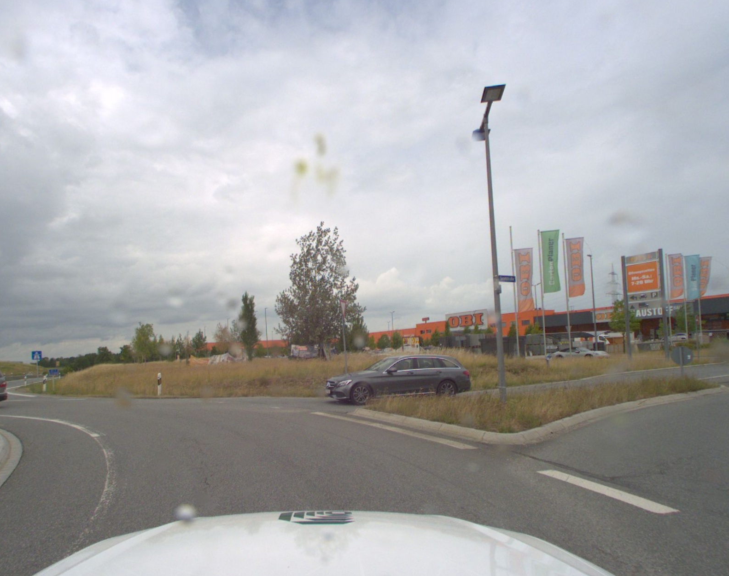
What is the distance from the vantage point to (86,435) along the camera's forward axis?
810cm

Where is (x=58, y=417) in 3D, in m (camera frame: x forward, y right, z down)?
(10.95, -8.38, 3.44)

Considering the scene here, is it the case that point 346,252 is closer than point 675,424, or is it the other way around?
point 675,424

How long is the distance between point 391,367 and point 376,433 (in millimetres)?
5539

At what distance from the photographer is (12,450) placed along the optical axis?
6.62 m

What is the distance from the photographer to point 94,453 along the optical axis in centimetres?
642

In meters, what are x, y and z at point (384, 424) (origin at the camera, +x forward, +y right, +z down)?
(8.89, 0.36, 2.73)

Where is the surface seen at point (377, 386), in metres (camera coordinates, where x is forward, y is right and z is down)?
(13.19, 0.31, 2.89)

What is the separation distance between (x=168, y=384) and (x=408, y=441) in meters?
17.4

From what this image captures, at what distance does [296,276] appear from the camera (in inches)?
1347

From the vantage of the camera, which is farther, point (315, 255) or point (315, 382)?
point (315, 255)

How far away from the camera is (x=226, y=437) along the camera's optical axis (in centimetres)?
764

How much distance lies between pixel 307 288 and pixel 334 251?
12.3ft

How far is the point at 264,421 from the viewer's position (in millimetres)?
9503

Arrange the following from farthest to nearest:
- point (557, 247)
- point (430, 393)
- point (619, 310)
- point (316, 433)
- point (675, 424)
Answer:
point (619, 310), point (557, 247), point (430, 393), point (675, 424), point (316, 433)

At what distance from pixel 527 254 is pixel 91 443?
29.9 meters

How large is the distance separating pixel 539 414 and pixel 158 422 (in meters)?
8.30

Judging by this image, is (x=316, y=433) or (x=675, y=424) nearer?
(x=316, y=433)

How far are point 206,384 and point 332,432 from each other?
14.3 m

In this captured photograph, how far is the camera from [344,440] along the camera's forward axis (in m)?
7.48

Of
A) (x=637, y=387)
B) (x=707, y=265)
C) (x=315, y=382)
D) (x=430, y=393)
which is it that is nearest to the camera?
(x=430, y=393)

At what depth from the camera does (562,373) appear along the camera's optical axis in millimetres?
25670

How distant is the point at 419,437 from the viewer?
24.9 ft
